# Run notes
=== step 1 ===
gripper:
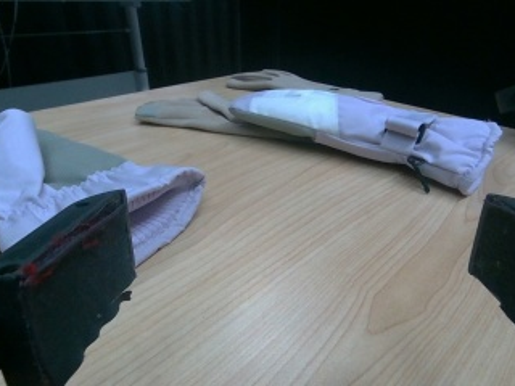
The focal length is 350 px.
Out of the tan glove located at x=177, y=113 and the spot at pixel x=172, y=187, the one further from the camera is the tan glove located at x=177, y=113.
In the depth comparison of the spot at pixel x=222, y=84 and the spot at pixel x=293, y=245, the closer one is the spot at pixel x=293, y=245.
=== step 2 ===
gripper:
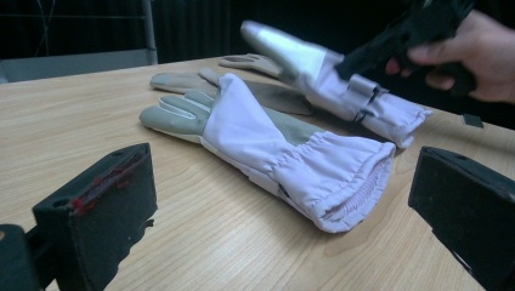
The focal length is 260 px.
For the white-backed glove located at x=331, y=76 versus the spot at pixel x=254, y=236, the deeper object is the white-backed glove located at x=331, y=76.
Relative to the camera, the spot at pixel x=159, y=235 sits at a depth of 6.3 inches.
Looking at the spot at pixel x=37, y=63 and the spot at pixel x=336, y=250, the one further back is the spot at pixel x=37, y=63.
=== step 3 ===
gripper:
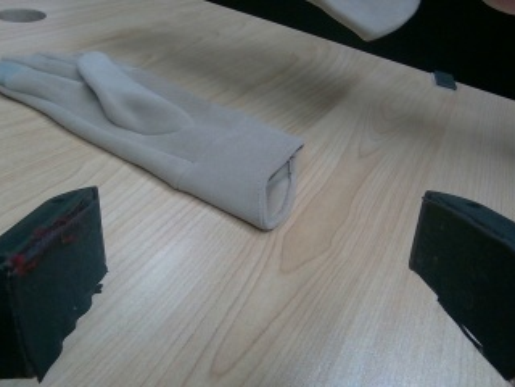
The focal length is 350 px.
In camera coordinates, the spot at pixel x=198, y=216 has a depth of 7.2 inches.
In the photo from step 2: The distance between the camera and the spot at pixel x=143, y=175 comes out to 3.1 inches.
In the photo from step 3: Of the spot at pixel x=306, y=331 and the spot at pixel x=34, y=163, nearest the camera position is the spot at pixel x=306, y=331.
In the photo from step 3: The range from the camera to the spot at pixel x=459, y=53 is 18.0 inches.
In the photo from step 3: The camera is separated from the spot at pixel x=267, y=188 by 8.4 inches.
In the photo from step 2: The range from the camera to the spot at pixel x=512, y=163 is 10.9 inches.
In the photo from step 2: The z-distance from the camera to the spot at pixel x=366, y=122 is 11.2 inches.
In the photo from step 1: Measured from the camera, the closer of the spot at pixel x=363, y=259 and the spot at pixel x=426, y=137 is the spot at pixel x=363, y=259.
